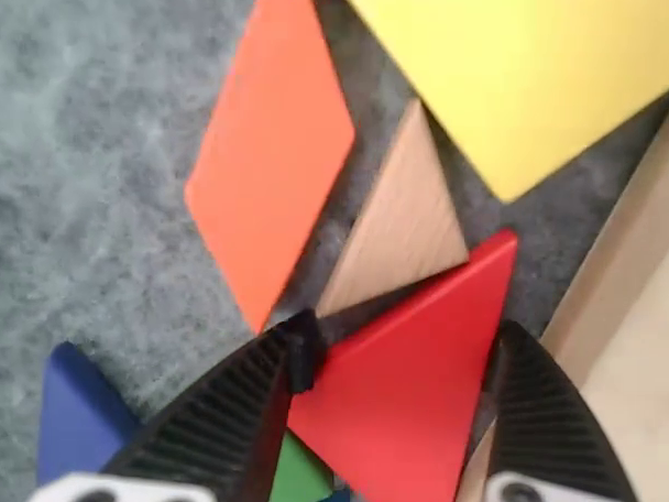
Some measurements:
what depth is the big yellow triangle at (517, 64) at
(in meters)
Roughly 0.090m
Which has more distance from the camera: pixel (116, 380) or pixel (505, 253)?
Pixel (116, 380)
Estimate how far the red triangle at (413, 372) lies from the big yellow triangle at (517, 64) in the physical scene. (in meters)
Roughly 0.069m
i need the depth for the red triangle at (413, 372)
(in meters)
Roughly 0.117m
